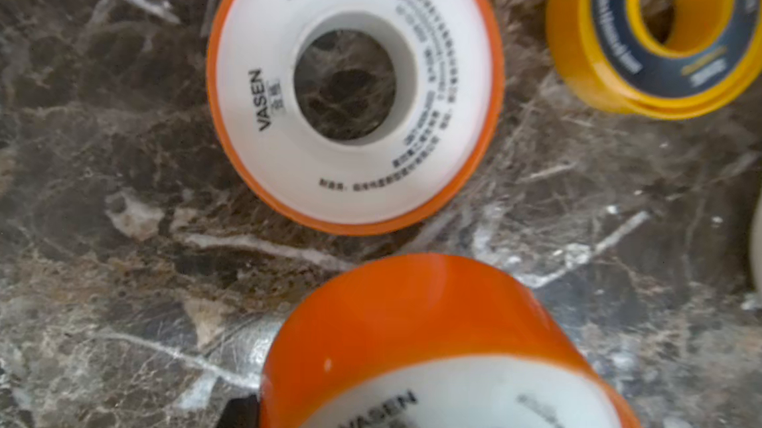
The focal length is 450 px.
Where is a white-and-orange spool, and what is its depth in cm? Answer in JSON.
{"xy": [421, 346], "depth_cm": 6.9}
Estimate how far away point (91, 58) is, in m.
0.128
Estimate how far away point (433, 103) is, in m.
0.111
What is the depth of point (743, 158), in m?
0.142
